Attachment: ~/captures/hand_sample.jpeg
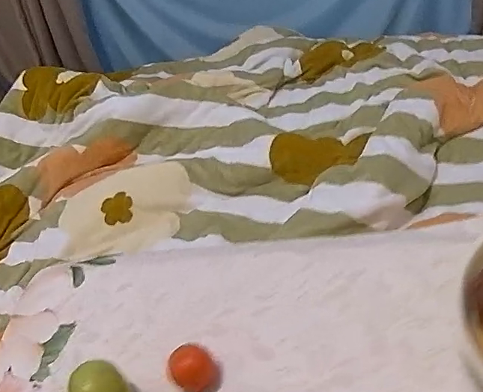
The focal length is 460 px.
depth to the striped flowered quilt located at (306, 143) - 79.7 cm
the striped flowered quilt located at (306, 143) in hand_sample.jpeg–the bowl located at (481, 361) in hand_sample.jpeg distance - 59.3 cm
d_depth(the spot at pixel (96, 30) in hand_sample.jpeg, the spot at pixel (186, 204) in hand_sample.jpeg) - 79.6 cm
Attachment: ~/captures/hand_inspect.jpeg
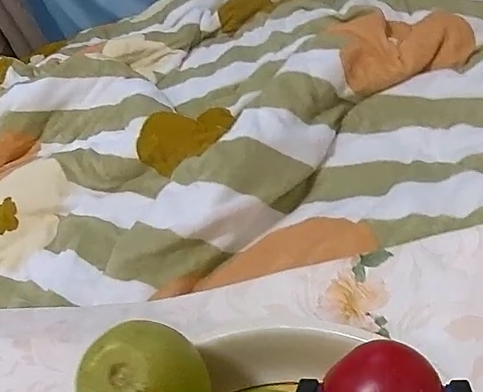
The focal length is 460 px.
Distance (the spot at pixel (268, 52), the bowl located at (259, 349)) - 69.1 cm
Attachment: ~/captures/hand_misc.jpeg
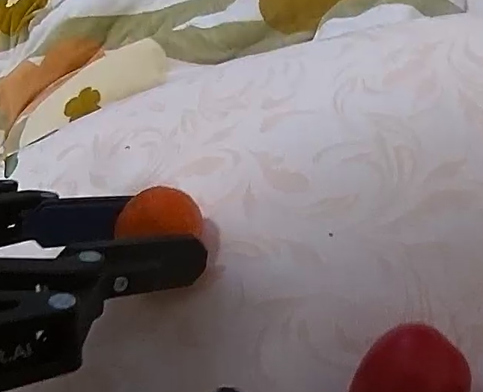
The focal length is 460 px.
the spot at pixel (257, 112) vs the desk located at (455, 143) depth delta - 6.0 cm
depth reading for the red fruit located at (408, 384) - 9.9 cm
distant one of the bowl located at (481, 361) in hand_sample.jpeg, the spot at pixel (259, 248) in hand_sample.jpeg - the spot at pixel (259, 248) in hand_sample.jpeg
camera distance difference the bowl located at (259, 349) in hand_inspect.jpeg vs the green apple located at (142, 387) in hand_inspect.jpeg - 4.1 cm
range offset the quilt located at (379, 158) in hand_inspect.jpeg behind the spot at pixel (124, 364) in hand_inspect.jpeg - 39.2 cm
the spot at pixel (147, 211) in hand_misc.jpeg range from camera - 17.0 cm
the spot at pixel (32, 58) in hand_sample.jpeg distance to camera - 148.4 cm
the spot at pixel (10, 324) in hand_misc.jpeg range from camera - 9.1 cm
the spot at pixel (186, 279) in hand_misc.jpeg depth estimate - 16.3 cm
